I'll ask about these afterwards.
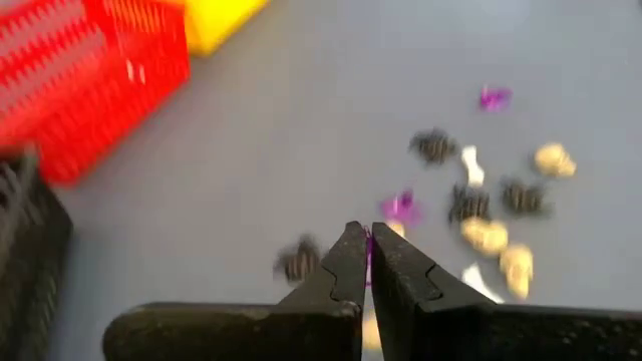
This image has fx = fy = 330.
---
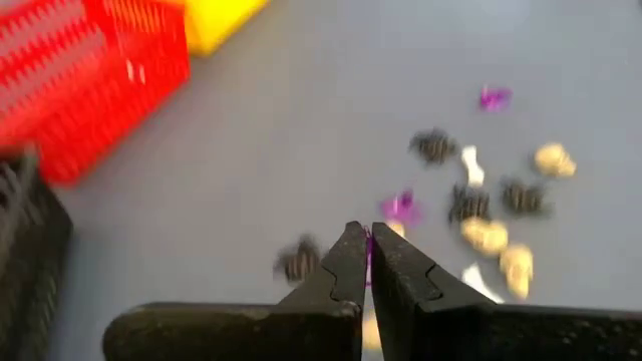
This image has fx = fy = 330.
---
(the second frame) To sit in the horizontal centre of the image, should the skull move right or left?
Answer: left
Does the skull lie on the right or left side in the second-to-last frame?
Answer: right
